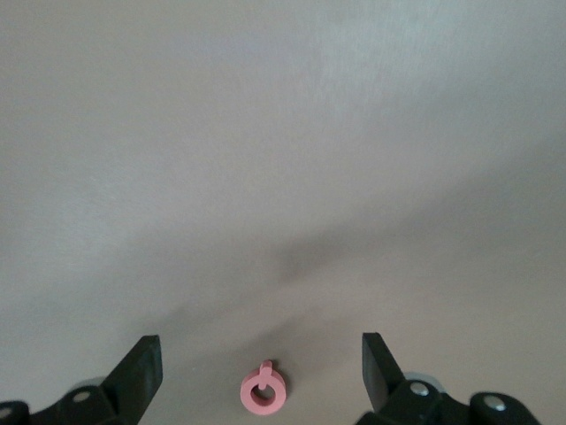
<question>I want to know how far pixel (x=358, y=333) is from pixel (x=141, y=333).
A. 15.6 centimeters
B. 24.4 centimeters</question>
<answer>A</answer>
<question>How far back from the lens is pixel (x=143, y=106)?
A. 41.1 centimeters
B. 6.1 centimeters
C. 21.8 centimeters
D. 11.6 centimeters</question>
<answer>C</answer>
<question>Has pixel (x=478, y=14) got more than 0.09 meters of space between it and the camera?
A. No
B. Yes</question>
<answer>B</answer>
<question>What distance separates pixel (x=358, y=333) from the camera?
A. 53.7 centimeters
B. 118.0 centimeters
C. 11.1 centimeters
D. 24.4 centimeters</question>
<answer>D</answer>
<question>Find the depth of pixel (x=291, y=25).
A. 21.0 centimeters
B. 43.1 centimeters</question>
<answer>A</answer>
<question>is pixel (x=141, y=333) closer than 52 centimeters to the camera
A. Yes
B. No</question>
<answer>A</answer>
